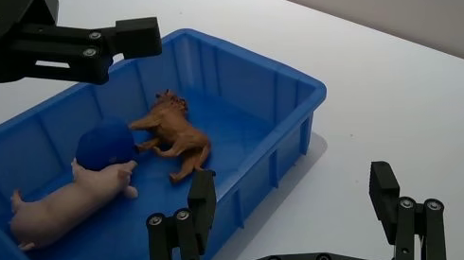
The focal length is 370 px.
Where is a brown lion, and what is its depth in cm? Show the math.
Position in the image: (176, 129)
Opposite edges: (149, 112), (202, 164)
Apparent size = √((202 − 149)² + (164 − 112)²) = 74 px
Physical size ≈ 7.0 cm
Distance from the camera = focal length × physical size ÷ apparent size = 370 × 7.0 ÷ 74 = 35.0 cm
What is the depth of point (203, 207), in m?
0.153
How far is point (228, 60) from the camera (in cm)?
37.3
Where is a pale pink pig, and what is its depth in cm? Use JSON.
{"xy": [70, 201], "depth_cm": 27.1}
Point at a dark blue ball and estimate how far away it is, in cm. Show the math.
Position in the image: (103, 144)
Opposite edges: (98, 125), (109, 164)
Apparent size = √((109 − 98)² + (164 − 125)²) = 41 px
Physical size ≈ 3.6 cm
Distance from the camera = focal length × physical size ÷ apparent size = 370 × 3.6 ÷ 41 = 32.5 cm
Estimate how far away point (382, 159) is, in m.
0.355
